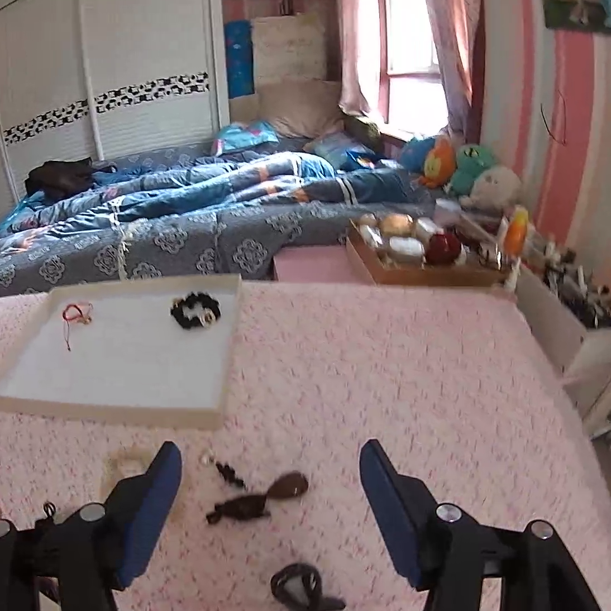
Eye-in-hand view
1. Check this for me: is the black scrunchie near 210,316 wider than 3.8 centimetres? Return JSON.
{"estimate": true}
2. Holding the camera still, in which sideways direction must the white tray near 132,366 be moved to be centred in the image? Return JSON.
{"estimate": "right"}
